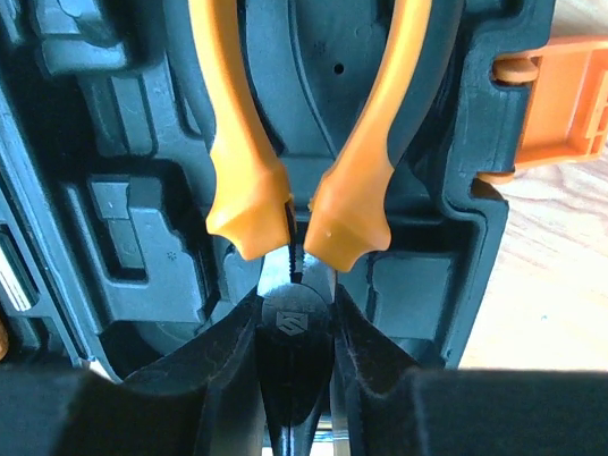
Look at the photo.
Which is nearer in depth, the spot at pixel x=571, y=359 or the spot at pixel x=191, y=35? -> The spot at pixel x=191, y=35.
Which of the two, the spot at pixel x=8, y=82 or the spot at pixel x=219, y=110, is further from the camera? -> The spot at pixel x=8, y=82.
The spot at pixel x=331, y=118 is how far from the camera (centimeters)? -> 12.9 centimetres.
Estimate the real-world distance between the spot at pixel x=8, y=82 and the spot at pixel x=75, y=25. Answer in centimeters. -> 2.5 centimetres.
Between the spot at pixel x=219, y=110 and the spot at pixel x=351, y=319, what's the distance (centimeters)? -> 5.9 centimetres.
